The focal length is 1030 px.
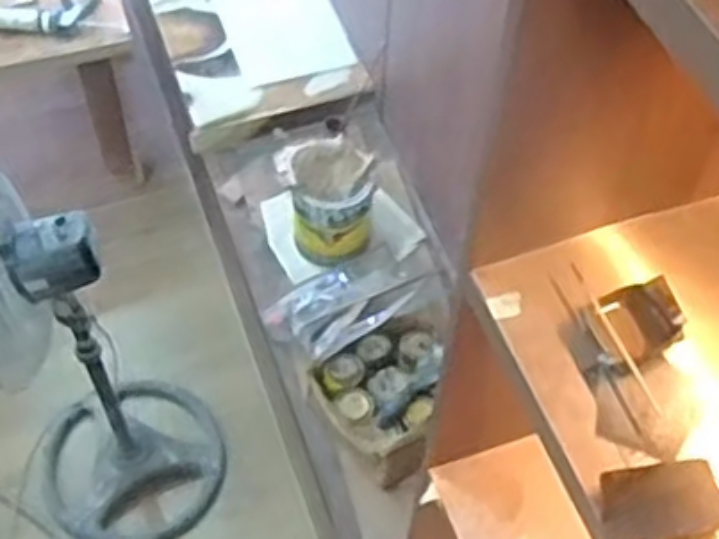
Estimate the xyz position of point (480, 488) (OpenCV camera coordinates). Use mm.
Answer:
(162, 292, 1372)

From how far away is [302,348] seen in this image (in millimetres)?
1879

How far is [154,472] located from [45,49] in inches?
37.67

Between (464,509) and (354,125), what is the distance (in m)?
1.107

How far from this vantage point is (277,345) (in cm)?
199.8

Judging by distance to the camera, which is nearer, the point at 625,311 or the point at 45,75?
the point at 625,311

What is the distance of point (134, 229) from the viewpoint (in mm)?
2837

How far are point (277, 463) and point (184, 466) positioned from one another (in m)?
0.202

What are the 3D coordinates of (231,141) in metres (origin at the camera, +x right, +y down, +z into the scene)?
(-0.272, -0.270, 2.170)

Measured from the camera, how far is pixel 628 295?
983 mm

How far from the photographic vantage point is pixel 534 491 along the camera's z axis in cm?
137.4

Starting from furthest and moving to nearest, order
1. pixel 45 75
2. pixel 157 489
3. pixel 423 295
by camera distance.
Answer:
pixel 45 75, pixel 157 489, pixel 423 295

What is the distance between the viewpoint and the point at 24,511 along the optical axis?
7.067 ft

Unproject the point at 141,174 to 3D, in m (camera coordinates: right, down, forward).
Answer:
(-0.574, -0.252, 2.698)

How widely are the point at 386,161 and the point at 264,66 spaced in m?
0.387

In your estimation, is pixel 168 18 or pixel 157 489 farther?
pixel 168 18

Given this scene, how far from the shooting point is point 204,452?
224.3 centimetres

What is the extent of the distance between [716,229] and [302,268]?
3.773 ft

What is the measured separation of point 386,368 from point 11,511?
0.910 metres

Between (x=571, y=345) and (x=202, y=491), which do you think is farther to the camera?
(x=202, y=491)

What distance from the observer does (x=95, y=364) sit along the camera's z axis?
6.180ft

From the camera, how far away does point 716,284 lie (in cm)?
106.3

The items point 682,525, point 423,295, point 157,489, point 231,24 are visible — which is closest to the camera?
point 682,525
